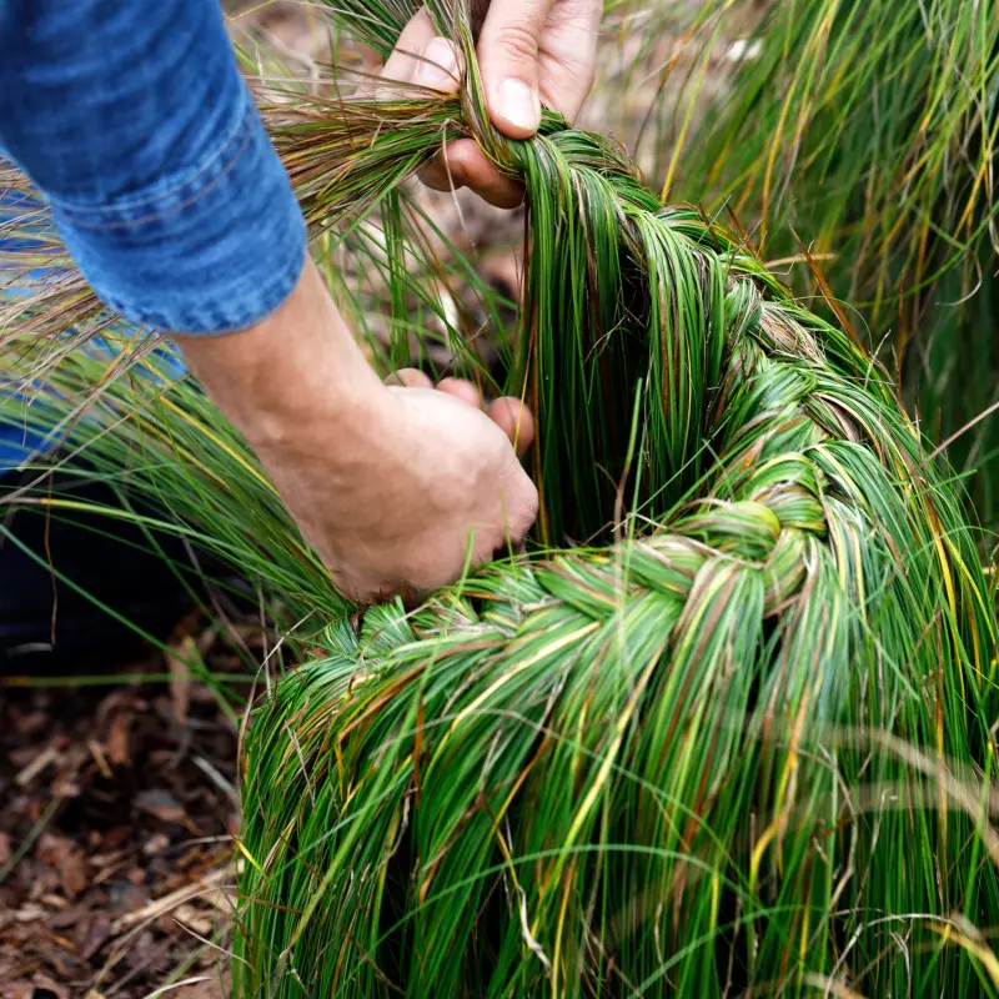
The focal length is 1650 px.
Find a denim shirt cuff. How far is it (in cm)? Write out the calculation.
Location: (195, 240)
Opposite edges: (88, 280), (295, 200)
Apparent size = √((295 − 88)² + (280 − 200)²) = 222 px
Real size ≈ 11.0 cm
Distance = focal length × real size / apparent size = 1650 × 11.0 / 222 = 81.8 cm
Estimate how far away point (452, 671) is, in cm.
86.0
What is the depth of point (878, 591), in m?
0.847
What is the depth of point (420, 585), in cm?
96.0
